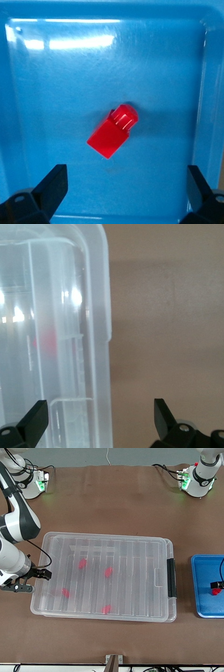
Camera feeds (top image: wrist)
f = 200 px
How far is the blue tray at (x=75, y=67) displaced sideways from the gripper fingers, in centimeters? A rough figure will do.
Left 6 centimeters
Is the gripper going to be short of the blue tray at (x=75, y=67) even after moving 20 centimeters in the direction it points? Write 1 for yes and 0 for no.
0
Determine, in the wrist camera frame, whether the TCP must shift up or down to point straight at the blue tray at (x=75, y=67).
Up
